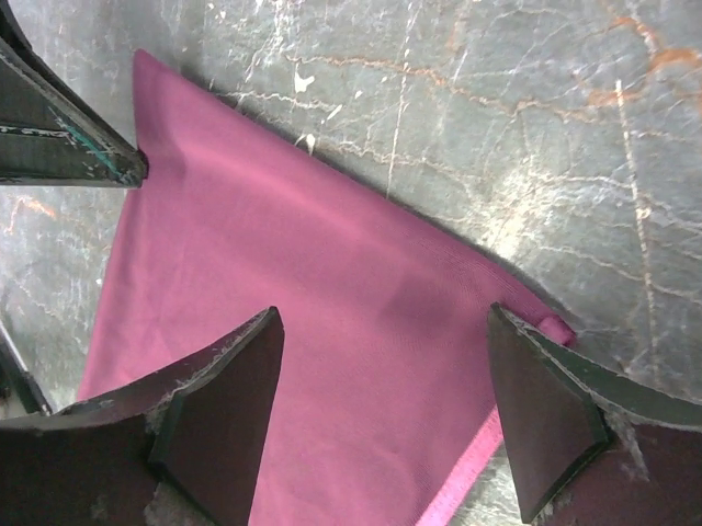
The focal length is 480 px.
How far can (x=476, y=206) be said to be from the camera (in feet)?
0.501

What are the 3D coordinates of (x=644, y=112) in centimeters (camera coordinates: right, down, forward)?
(7.8, -4.0, 11.9)

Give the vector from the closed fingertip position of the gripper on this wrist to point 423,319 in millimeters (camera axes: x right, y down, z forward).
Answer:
(16, 3, 20)

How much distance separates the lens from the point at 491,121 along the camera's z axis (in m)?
0.147

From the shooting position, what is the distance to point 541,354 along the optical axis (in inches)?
3.92

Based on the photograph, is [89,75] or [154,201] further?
[89,75]

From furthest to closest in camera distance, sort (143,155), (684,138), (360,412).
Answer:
(143,155)
(360,412)
(684,138)

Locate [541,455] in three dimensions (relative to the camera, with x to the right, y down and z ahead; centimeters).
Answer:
(3.9, 4.0, 9.5)

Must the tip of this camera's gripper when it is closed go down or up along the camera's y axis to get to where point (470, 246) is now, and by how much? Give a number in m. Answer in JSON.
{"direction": "up", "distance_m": 0.023}

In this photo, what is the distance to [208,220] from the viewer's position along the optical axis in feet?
0.800

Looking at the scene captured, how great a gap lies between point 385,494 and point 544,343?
11.3 cm

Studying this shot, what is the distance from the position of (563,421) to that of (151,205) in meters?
0.250

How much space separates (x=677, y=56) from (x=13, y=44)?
0.285 metres

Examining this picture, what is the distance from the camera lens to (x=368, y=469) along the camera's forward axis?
19.3 centimetres

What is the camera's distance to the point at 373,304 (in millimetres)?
183

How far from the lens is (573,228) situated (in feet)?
0.439

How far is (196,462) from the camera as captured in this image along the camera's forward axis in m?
0.085

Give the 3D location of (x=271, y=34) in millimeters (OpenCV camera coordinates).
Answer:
(-34, -99, 208)

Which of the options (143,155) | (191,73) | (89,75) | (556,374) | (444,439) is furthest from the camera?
(89,75)

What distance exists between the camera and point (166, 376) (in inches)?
3.75

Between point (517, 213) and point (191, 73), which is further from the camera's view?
point (191, 73)

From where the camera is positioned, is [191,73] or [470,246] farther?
[191,73]

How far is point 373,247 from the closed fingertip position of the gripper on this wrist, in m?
0.039

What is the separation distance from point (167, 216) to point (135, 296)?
0.062 m

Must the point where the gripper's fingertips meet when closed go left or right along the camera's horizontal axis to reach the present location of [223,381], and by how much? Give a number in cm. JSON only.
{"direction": "left", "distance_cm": 3.6}

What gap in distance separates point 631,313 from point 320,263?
11.7cm

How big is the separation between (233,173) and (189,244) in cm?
5.3
